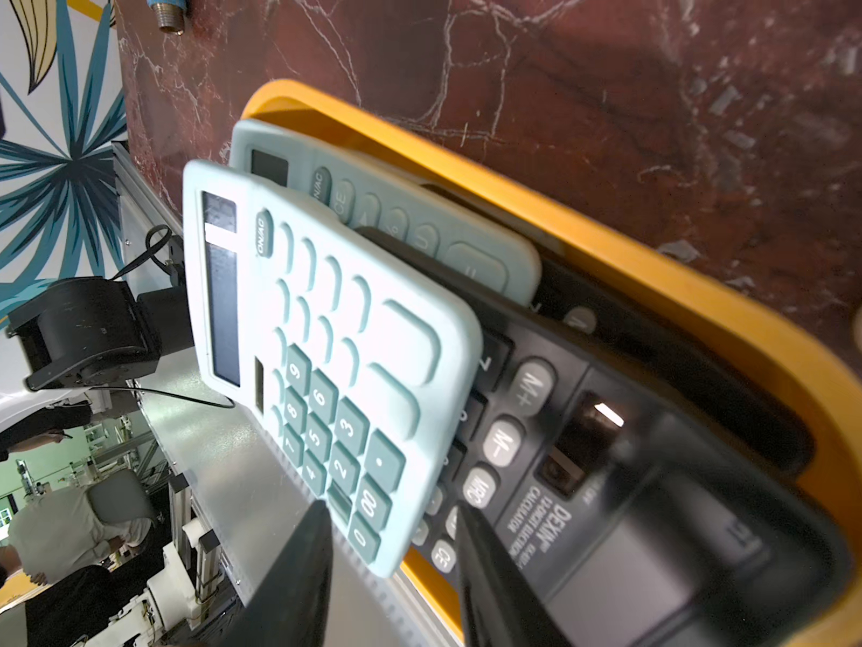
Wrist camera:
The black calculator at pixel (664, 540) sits 6.6 centimeters from the gripper's fingertips.
